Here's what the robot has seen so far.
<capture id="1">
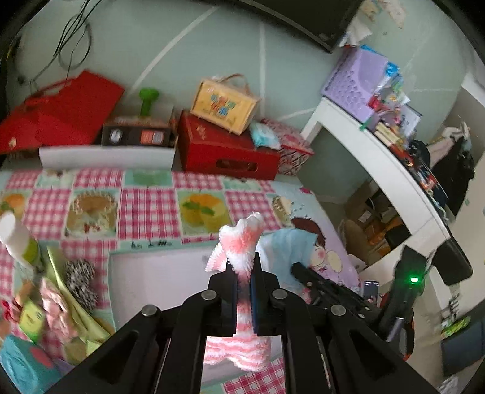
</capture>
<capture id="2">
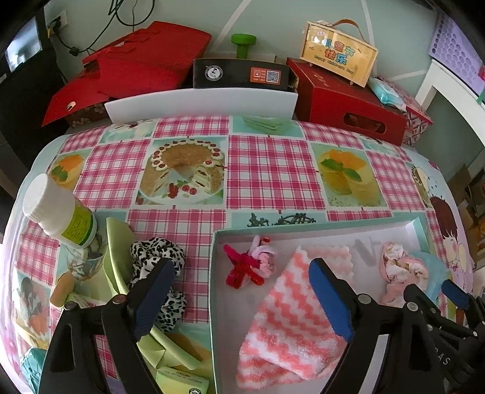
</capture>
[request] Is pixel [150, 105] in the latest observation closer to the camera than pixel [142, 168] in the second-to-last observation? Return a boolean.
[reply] True
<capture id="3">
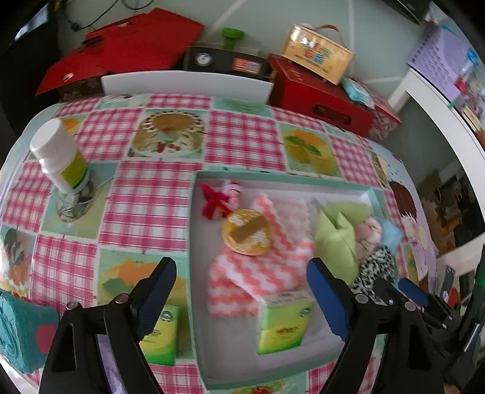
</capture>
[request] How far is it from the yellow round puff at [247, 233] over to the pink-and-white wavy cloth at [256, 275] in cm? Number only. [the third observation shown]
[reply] 4.2
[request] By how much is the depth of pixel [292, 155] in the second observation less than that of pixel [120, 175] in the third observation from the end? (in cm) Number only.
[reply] 10.1
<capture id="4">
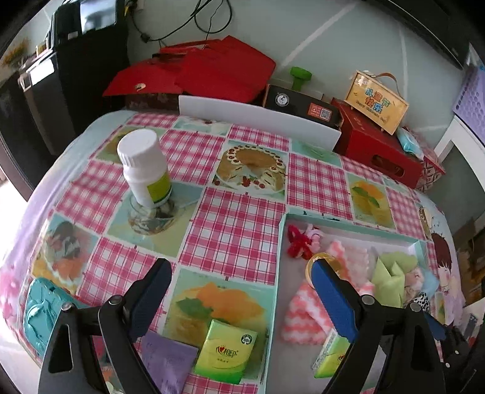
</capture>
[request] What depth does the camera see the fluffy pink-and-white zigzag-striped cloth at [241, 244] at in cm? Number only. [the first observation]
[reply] 9.8
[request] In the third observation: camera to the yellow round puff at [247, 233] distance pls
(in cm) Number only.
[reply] 18.3
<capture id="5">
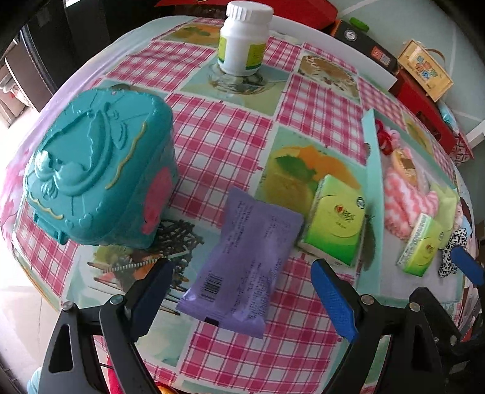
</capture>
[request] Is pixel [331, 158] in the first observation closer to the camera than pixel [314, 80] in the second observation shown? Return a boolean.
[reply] False
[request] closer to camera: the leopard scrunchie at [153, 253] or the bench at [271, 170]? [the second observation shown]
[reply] leopard scrunchie
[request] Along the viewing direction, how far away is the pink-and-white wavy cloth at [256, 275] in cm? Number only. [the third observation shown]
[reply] 16.1
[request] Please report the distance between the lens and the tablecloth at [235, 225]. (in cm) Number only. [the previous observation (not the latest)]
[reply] 25.0
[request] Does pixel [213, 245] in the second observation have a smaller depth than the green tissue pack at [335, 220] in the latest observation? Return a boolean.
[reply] False
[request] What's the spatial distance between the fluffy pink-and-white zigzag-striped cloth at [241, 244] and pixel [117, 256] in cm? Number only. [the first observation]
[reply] 26.7
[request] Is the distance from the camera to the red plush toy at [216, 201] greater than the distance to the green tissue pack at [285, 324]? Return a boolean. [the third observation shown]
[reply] True
